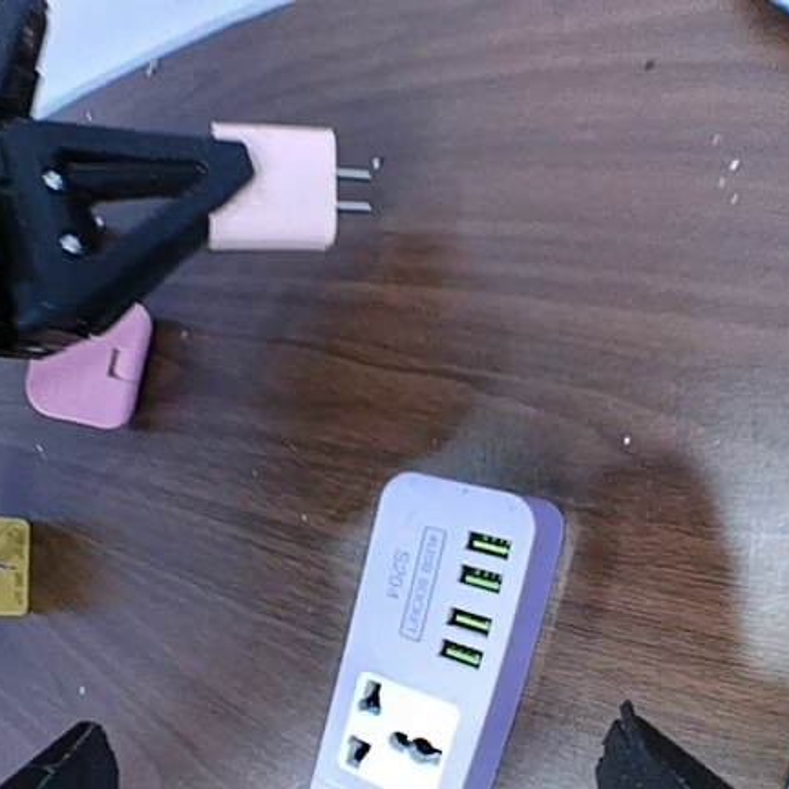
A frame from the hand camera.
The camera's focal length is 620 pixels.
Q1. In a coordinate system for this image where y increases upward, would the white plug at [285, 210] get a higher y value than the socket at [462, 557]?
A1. yes

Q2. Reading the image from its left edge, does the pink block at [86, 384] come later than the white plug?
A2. no

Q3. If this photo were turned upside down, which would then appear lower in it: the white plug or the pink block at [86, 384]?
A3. the white plug

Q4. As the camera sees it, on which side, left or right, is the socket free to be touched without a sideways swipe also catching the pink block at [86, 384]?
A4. right

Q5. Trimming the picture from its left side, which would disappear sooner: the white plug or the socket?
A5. the white plug

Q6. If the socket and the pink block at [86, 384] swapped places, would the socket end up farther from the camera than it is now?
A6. yes

